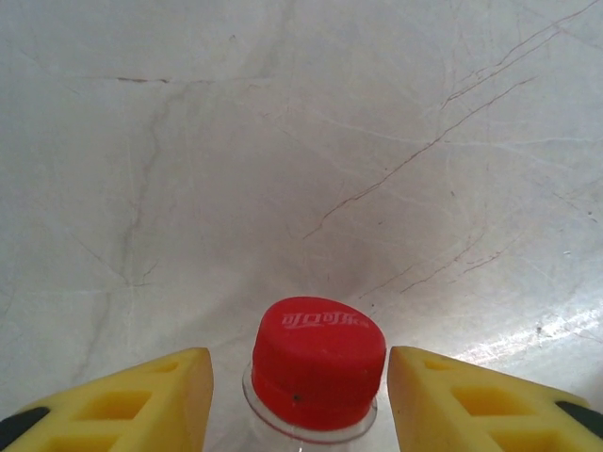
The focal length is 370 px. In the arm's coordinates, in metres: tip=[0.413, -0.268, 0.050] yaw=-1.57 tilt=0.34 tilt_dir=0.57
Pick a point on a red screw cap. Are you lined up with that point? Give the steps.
Red screw cap: at (316, 362)
Going straight down, the gripper lands at: (299, 367)
Offset right in the picture ≈ 0.005 m
Offset up in the picture ≈ 0.005 m
Picture right, in the arm's axes = (cos(yaw), sin(yaw)) = (cos(-1.57), sin(-1.57)) = (0.001, -1.000)
Picture up, in the arm's axes = (-sin(yaw), cos(yaw)) = (1.000, 0.001)
Move = offset right · picture right + offset up · picture up = 0.005 · (0.001, -1.000) + 0.005 · (1.000, 0.001) = (0.005, -0.005) m
Goal = tip + move = (0.413, -0.268) + (0.005, -0.005) = (0.418, -0.273) m
Length of the move = √(0.005² + (-0.005)²) = 0.007 m
Lined up (within 0.02 m)? 0.007 < 0.02, so yes
